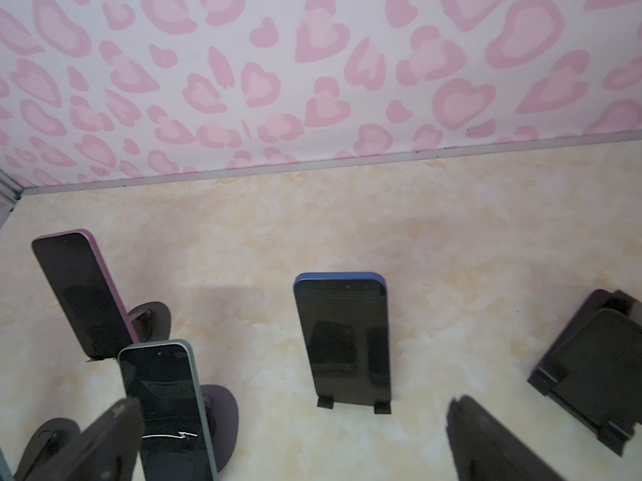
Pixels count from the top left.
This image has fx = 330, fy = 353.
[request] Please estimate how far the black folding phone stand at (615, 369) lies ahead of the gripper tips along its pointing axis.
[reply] 10.6 cm
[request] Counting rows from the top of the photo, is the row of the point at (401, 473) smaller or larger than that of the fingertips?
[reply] larger
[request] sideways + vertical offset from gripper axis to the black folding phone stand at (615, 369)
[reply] 24.1 cm right; 10.5 cm down
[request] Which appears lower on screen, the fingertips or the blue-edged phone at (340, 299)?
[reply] the fingertips
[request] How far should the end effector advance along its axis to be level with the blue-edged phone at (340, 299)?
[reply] 13.7 cm
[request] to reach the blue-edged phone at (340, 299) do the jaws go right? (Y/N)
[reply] Y
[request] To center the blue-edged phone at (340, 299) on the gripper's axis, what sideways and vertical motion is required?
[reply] 4.0 cm right; 6.8 cm down
